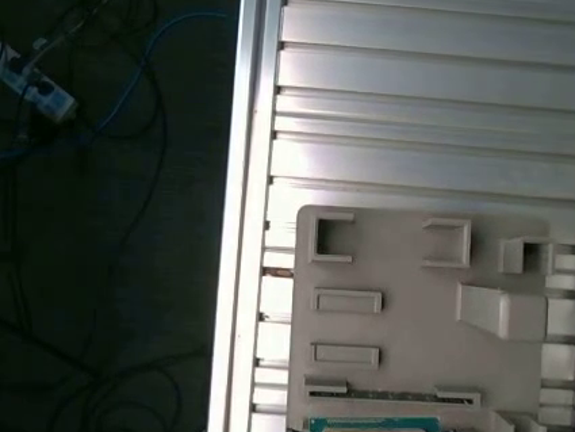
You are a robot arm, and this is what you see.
| the spot at pixel x=299, y=197 depth | 47.4 cm |
| range to the spot at pixel x=19, y=102 | 138.5 cm |
| camera-to-ribbed table located at x=512, y=81 distance | 46.7 cm |
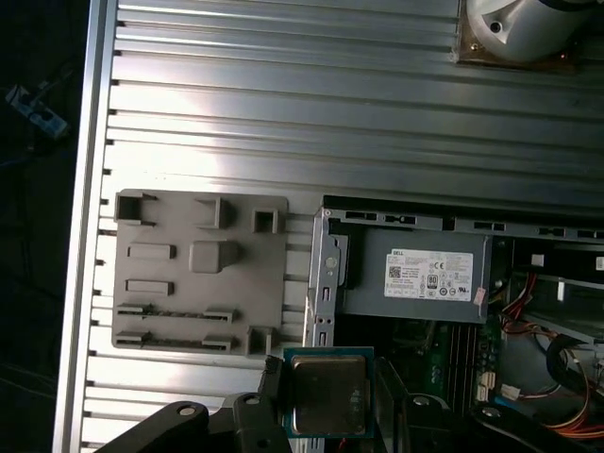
| the power supply box located at x=415, y=282 depth | 33.0 cm |
| range to the ribbed table located at x=283, y=93 | 49.2 cm |
| camera-to-open computer case located at x=326, y=282 distance | 31.5 cm |
